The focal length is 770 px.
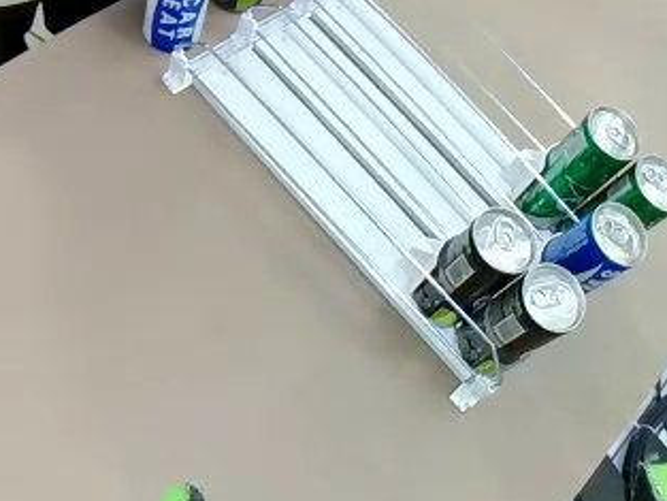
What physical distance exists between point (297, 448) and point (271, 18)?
394 millimetres

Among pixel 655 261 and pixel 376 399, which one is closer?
pixel 376 399

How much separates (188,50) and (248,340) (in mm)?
273

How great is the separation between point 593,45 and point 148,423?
0.644 m

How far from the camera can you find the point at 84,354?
0.548 meters

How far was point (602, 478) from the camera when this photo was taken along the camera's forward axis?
0.779 meters

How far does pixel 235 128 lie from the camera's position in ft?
2.160

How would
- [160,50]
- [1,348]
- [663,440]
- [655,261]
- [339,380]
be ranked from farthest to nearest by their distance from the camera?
[663,440]
[655,261]
[160,50]
[339,380]
[1,348]

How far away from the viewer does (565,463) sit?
2.046 feet

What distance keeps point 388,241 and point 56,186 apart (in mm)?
280

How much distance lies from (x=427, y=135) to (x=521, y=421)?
275mm

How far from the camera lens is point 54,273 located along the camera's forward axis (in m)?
0.565

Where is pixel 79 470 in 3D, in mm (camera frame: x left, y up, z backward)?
(183, -154, -514)

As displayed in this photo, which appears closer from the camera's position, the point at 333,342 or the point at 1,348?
the point at 1,348

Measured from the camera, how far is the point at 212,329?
22.97 inches

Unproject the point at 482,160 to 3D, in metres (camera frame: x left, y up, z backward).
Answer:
(-0.141, 0.086, -0.717)

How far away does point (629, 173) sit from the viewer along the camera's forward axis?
591mm

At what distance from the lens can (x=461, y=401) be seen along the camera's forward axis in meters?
0.613

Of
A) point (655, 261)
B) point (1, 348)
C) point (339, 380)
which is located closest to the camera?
point (1, 348)

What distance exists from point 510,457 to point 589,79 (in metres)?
0.441

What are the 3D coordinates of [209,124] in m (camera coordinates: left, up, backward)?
(0.107, 0.109, -0.654)

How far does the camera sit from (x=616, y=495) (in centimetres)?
77.9

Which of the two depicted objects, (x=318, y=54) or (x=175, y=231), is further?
(x=318, y=54)
